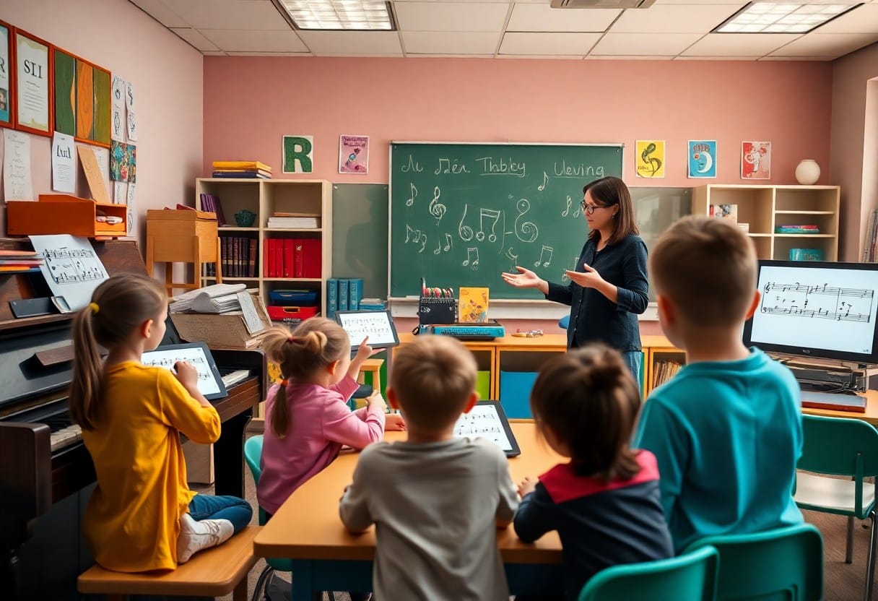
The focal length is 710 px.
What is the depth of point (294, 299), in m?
5.08
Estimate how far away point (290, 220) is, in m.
4.99
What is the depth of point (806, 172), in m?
4.98
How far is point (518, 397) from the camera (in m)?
4.21
